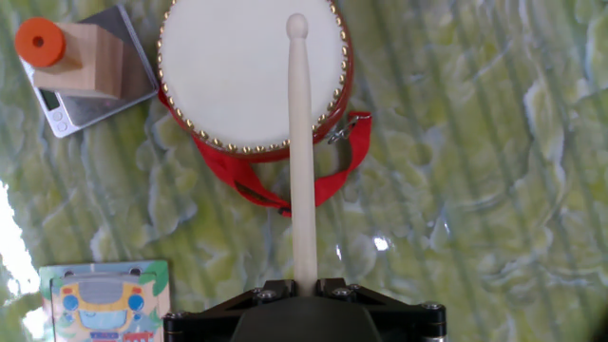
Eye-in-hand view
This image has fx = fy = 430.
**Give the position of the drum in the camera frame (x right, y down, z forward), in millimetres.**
(-71, -116, 367)

